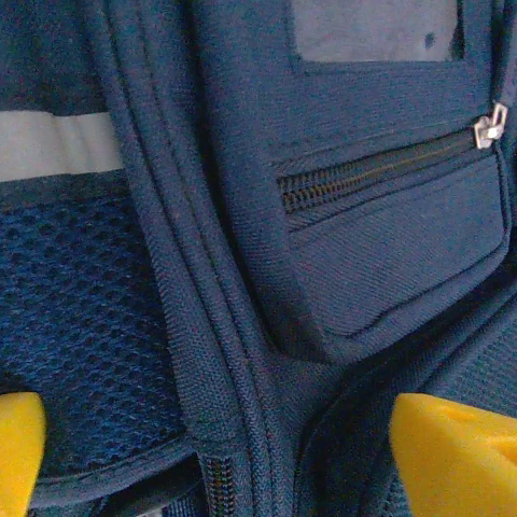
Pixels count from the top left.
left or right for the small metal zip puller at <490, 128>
Right

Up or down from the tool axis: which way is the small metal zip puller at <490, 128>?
Up

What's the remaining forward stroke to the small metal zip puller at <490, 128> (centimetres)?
About 7.3 centimetres

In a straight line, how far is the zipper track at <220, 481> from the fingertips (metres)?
About 0.015 metres

